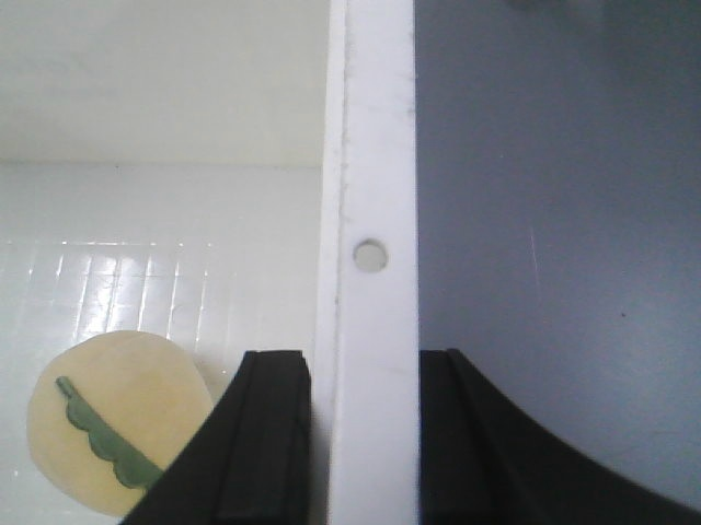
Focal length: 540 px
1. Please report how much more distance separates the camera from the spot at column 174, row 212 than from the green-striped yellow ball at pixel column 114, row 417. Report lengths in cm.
Roughly 13.9 cm.
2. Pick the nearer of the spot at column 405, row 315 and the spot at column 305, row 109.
The spot at column 405, row 315.
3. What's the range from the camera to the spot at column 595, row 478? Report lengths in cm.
Roughly 6.9 cm.
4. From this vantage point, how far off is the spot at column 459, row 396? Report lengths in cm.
Roughly 9.3 cm.
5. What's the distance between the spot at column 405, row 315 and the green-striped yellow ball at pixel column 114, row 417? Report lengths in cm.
Roughly 26.4 cm.
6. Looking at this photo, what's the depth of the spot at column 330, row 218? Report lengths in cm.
Roughly 9.6 cm.
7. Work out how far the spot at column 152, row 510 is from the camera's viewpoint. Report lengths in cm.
Roughly 6.9 cm.
